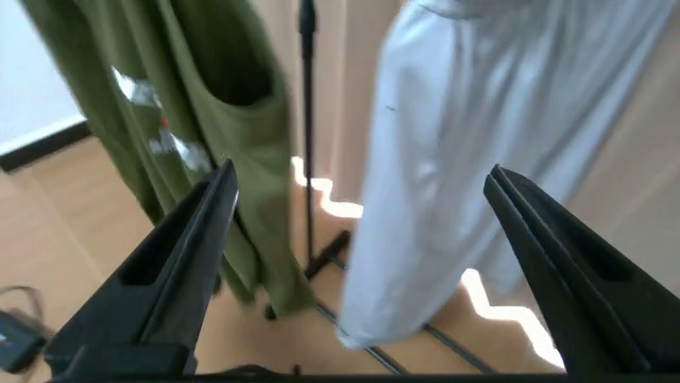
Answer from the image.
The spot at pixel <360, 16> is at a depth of 661mm.
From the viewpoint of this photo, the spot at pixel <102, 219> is 1231mm away.
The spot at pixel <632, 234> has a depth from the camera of 633mm.
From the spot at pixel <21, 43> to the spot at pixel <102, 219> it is 734mm.
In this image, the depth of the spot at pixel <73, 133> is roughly 1488mm.
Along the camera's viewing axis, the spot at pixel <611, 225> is 646mm out.
